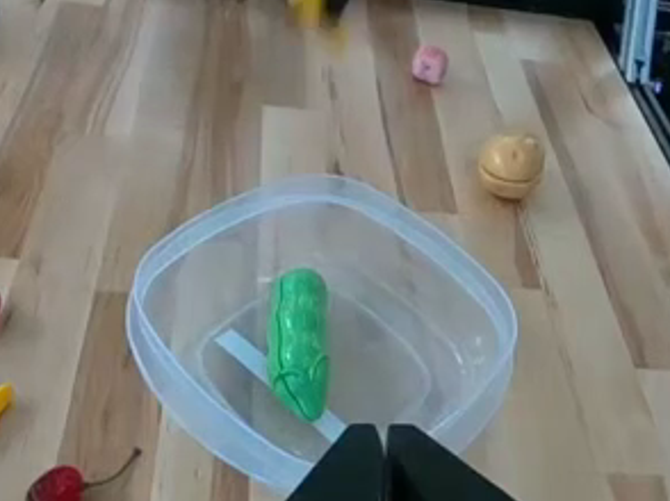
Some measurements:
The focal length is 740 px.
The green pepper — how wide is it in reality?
3.1 cm
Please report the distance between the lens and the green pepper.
36.9 cm
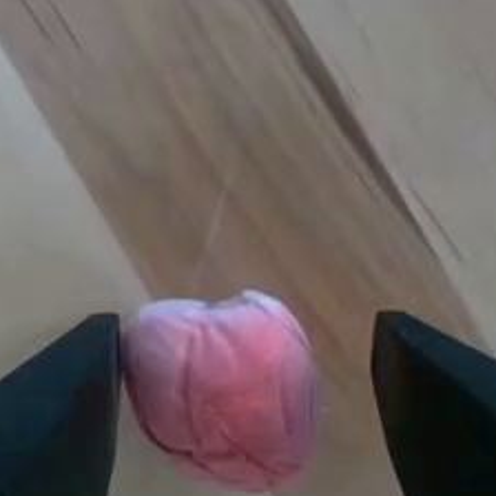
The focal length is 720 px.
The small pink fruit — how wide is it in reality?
2.9 cm
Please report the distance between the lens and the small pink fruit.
10.8 cm
